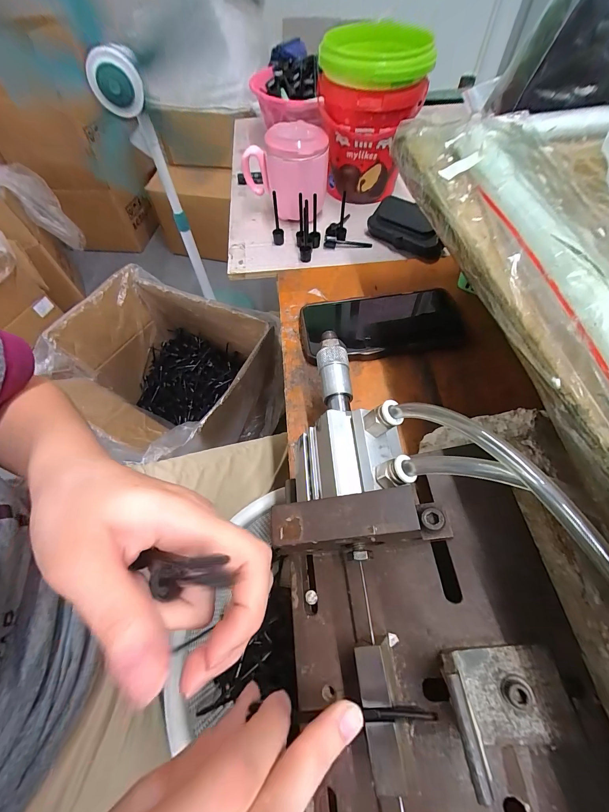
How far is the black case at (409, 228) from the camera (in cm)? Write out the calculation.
Opposite edges: (373, 213), (442, 252)
Physical size ≈ 10.1 cm
Size in the image = sqrt((442 - 373)^2 + (252 - 213)^2) = 79 px
Focal length ≈ 310 px
Distance = focal length * physical size / size in the image = 310 * 10.1 / 79 = 39.6 cm
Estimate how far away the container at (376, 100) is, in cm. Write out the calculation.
Opposite edges: (374, 21), (374, 203)
Physical size ≈ 24.8 cm
Size in the image = 203 - 21 = 182 px
Distance = focal length * physical size / size in the image = 310 * 24.8 / 182 = 42.2 cm
